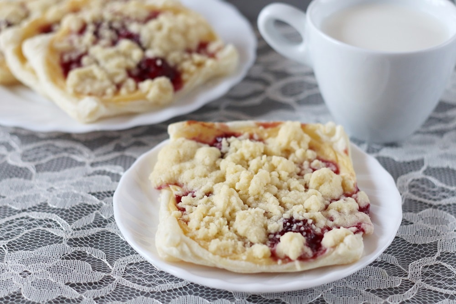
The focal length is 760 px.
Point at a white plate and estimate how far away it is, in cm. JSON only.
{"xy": [145, 223], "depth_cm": 40.1}
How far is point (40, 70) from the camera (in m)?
0.499
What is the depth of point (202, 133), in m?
0.442
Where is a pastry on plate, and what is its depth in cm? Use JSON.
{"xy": [259, 196], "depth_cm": 39.8}
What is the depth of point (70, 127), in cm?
48.3
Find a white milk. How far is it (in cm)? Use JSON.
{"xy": [385, 28], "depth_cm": 46.6}
